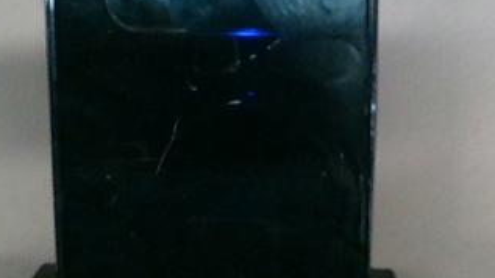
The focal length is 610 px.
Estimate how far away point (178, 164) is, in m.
0.125
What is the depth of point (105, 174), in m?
0.124
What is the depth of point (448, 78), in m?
0.166
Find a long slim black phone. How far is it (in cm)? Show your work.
Pixel: (211, 10)
Edge pixels: (53, 162), (372, 162)
Size in pixels = 372 − 53 = 319 px
Real size ≈ 6.6 cm
Depth = focal length × real size / size in pixels = 610 × 6.6 / 319 = 12.6 cm
